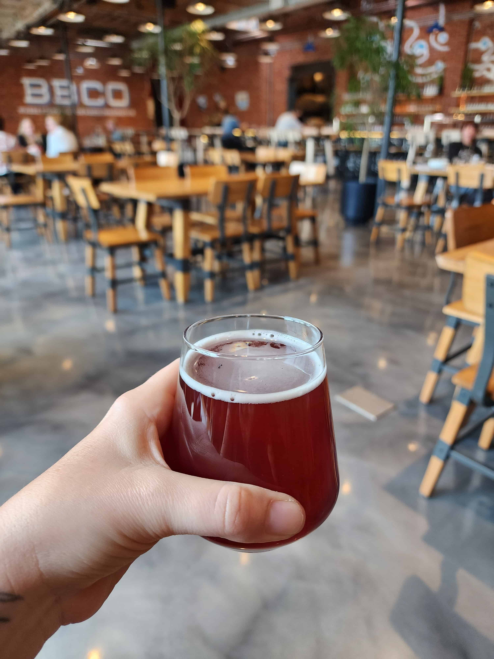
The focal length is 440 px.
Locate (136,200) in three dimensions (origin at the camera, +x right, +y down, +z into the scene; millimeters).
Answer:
(-1316, -1532, 5188)

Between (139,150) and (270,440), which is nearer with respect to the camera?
(270,440)

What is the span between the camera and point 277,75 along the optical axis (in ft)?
52.6

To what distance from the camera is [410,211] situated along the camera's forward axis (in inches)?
224

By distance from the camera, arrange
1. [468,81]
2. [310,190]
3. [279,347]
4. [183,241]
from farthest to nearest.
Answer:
[468,81] > [310,190] > [183,241] > [279,347]

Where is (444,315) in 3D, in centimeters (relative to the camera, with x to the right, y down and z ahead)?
(159, -12, 350)

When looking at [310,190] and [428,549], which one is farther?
[310,190]

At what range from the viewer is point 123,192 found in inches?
137

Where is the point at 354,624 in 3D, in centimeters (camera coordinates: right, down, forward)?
(31, 86, 127)

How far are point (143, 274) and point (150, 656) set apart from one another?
128 inches

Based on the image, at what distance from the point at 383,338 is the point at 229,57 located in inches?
659

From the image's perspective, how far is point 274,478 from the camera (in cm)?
48

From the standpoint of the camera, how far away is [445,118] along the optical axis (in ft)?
38.6

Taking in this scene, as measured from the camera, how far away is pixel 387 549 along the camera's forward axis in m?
1.50

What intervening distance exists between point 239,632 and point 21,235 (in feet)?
20.4

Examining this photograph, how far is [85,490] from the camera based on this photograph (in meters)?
0.53

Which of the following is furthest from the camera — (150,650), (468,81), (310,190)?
(468,81)

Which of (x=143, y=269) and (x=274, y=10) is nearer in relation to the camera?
(x=143, y=269)

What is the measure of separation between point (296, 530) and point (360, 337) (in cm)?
269

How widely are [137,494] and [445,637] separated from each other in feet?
3.96

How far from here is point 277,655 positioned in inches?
47.0

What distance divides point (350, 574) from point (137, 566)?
0.70 meters

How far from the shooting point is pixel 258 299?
3744 mm
